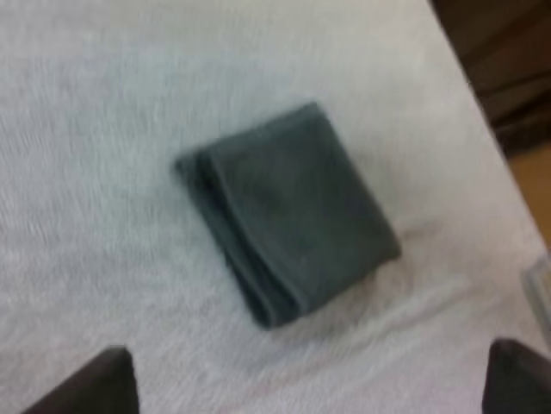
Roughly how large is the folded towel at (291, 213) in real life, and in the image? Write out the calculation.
True size ≈ 13.9 cm
Opposite edges: (248, 131), (334, 295)
Apparent size = √((334 - 248)² + (295 - 131)²) = 185 px
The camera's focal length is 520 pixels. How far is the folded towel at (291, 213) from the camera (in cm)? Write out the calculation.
Distance from the camera = focal length · true size / apparent size = 520 · 13.9 / 185 = 39.1 cm
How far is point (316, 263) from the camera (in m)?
0.377
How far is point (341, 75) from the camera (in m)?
0.495
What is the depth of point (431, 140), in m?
0.544
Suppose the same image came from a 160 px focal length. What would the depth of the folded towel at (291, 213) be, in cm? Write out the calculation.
Distance from the camera = focal length · true size / apparent size = 160 · 13.9 / 185 = 12.0 cm
